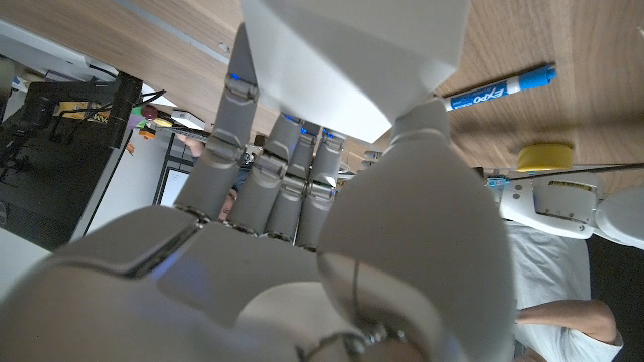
[request] Now determine: the surface at (x=186, y=31) or the surface at (x=581, y=83), which is farther from the camera? Tell me briefly.
[reply] Probably the surface at (x=186, y=31).
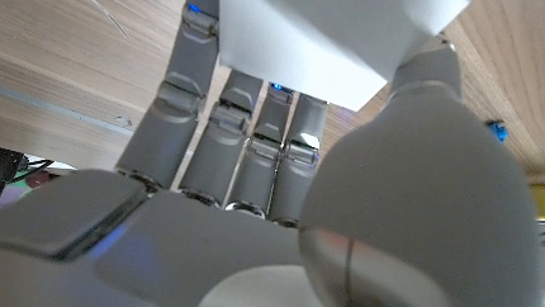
[request] Now determine: the surface at (x=337, y=119) or the surface at (x=70, y=24), which is farther from the camera? Tell me briefly.
[reply] Probably the surface at (x=337, y=119).
